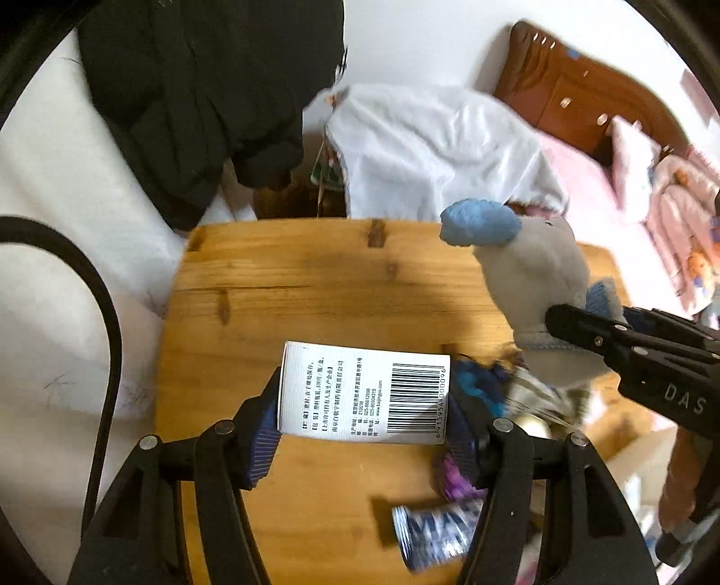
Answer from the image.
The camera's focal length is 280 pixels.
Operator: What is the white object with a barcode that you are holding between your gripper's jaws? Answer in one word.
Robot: Box
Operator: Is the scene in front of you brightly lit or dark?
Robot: The scene is brightly lit, with the white wall and fabrics looking especially bright.
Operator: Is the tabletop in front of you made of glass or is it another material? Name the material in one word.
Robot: Wood
Operator: closer to camera: the black garment @ <202, 99> or the white box @ <360, 391>? Format: JSON
Robot: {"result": "white box"}
Operator: Work out how far the wooden table @ <314, 279> is from the camera's viewpoint. Use mm. Format: JSON
Robot: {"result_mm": 263}
Operator: Is the blue-and-white packet @ <434, 530> or is the surface at <446, 299> the farther one from the camera? Format: JSON
Robot: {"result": "surface at <446, 299>"}
